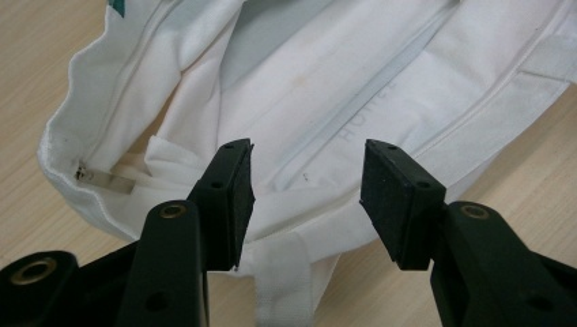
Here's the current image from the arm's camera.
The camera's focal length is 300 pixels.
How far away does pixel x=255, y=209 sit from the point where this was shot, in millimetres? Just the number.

158

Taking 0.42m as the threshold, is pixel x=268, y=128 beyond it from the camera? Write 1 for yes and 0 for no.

0

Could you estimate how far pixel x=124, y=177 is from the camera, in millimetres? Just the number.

165

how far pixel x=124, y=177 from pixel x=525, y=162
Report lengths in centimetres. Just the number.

23.9

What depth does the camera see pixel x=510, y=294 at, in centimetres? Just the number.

5.1

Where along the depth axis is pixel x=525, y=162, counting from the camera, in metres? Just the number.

0.181

